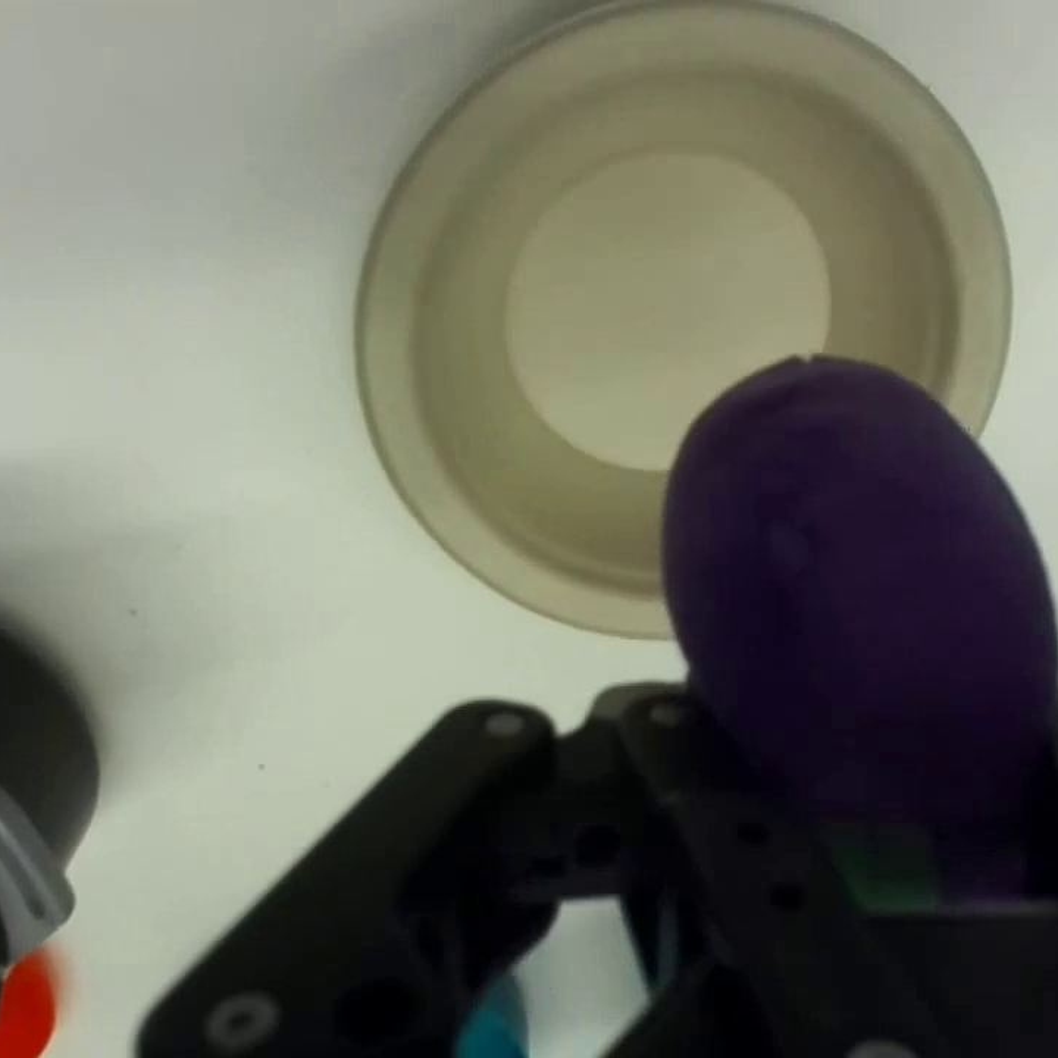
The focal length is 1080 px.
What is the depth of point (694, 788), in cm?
10.5
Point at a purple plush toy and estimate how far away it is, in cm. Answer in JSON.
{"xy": [854, 578], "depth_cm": 12.9}
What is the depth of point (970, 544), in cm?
13.1
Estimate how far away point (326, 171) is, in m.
0.27
